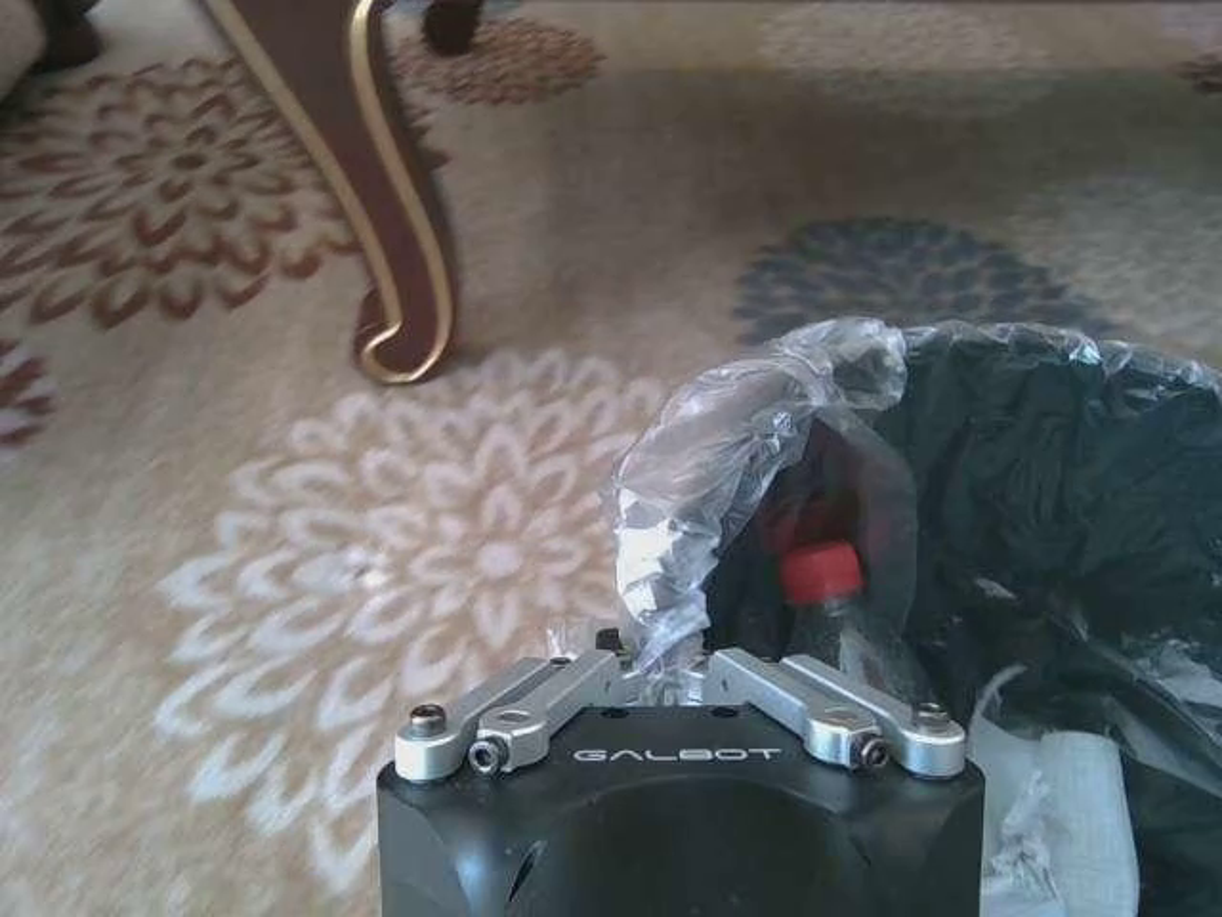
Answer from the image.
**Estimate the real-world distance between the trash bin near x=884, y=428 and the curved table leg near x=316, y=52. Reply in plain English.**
The trash bin near x=884, y=428 and the curved table leg near x=316, y=52 sit about 420 mm from each other.

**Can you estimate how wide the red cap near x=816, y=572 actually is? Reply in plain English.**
To fit around the red cap near x=816, y=572, the fingers should spread 21 mm.

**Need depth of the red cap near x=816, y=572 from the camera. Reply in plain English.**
Measured from the camera, the red cap near x=816, y=572 is 206 mm away.

